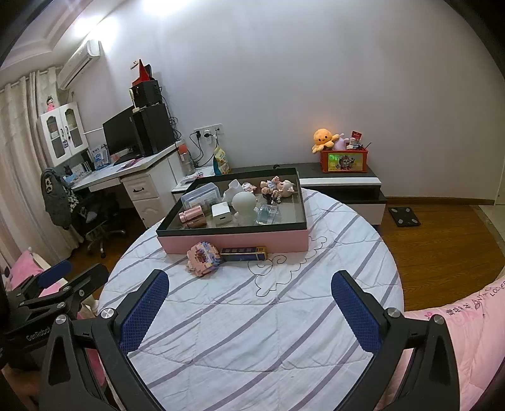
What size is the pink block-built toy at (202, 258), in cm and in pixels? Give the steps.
Physical size ≈ 5.2 cm
Opposite edges: (194, 245), (210, 271)
Size in pixels = √((210 − 194)² + (271 − 245)²) = 31 px
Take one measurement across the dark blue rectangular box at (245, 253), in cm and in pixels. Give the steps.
Physical size ≈ 7.9 cm
Opposite edges: (220, 255), (266, 253)
Size in pixels = √((266 − 220)² + (255 − 253)²) = 46 px
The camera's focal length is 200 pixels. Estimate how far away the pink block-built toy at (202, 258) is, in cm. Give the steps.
Depth = focal length × physical size / size in pixels = 200 × 5.2 / 31 = 33.5 cm
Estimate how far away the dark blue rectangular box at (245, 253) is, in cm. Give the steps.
Depth = focal length × physical size / size in pixels = 200 × 7.9 / 46 = 34.3 cm
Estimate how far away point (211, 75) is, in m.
1.17
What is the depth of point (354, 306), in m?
0.08
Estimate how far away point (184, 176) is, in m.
1.54
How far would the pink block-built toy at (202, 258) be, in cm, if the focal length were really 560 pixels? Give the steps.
Depth = focal length × physical size / size in pixels = 560 × 5.2 / 31 = 93.9 cm
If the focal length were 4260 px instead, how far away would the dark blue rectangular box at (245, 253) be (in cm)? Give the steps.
Depth = focal length × physical size / size in pixels = 4260 × 7.9 / 46 = 731.6 cm
